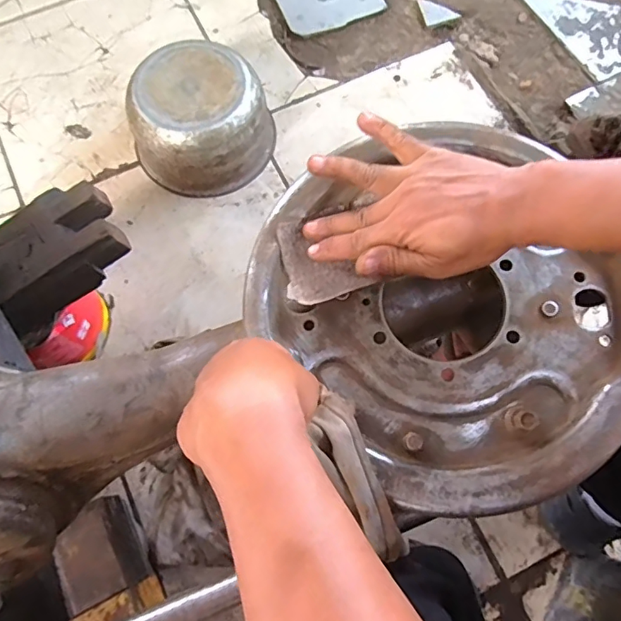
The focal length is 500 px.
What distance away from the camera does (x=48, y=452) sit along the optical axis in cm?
36.0

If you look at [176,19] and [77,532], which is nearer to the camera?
[77,532]

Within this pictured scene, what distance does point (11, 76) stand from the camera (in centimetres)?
88.5

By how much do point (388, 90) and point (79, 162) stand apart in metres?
0.546

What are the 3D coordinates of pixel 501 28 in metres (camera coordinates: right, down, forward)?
(0.354, -0.524, 0.929)

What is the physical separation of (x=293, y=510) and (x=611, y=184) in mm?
260

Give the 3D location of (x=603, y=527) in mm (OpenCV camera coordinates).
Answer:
(344, 254, 586)

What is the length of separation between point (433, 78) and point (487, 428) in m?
0.741

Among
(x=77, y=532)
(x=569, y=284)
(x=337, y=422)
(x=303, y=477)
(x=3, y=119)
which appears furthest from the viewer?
(x=3, y=119)

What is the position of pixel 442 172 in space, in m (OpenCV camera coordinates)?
(0.094, -0.098, 0.355)

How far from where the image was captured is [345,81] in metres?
0.897

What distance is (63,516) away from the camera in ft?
1.374

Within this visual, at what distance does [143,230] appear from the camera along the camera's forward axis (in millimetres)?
799

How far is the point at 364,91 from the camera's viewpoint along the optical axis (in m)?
0.882

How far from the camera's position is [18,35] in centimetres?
91.4

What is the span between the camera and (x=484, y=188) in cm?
33.9

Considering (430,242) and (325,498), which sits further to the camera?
(430,242)

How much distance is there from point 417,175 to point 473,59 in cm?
67.5

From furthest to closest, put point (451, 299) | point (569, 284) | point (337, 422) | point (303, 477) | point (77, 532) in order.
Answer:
1. point (77, 532)
2. point (451, 299)
3. point (569, 284)
4. point (337, 422)
5. point (303, 477)

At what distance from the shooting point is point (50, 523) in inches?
15.42

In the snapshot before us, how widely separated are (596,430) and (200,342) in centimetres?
30.0

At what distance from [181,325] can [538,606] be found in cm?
61.1

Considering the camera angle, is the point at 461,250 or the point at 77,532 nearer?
the point at 461,250
